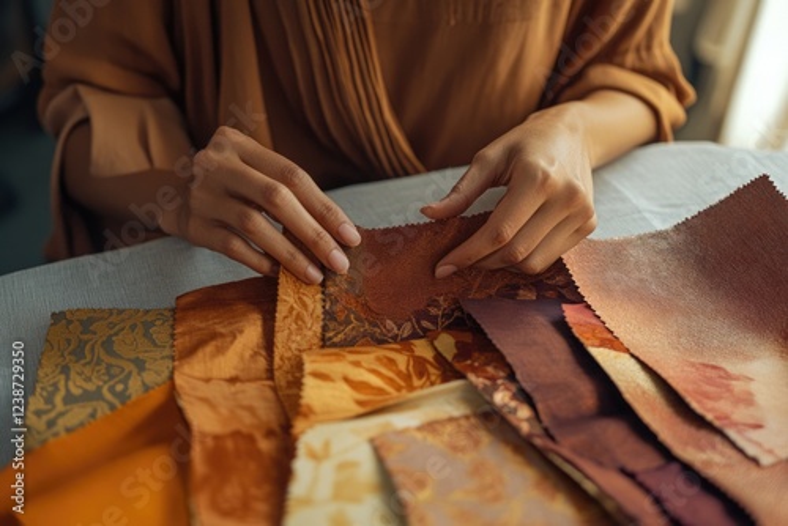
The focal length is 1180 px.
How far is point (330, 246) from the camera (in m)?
0.943
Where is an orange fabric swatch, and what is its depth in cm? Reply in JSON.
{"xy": [366, 378], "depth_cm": 88.3}
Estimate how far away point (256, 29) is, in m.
1.147
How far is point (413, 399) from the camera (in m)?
0.868
